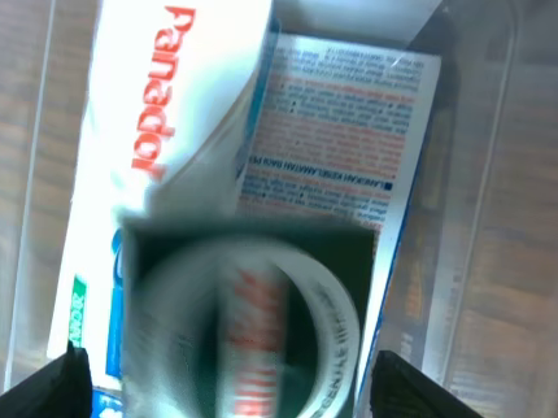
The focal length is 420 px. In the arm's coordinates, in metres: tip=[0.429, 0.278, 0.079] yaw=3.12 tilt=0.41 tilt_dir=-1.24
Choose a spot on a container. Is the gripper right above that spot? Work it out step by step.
Container: pixel (541, 55)
Going straight down, the gripper lands at: (242, 350)
Offset right in the image ≈ 0.105 m
Offset up in the image ≈ 0.098 m
Image right, in the arm's axes = (cos(yaw), sin(yaw)) = (cos(3.12), sin(3.12)) = (-1.000, 0.022)
Image up, in the arm's axes = (-sin(yaw), cos(yaw)) = (-0.022, -1.000)
Move = offset right · image right + offset up · image up = 0.105 · (-1.000, 0.022) + 0.098 · (-0.022, -1.000) = (-0.107, -0.096) m
Goal = tip + move = (0.429, 0.278) + (-0.107, -0.096) = (0.322, 0.182) m
Distance to move = √((-0.107)² + (-0.096)²) = 0.144 m
Lined up (within 0.02 m)? 0.144 ≥ 0.02, so no
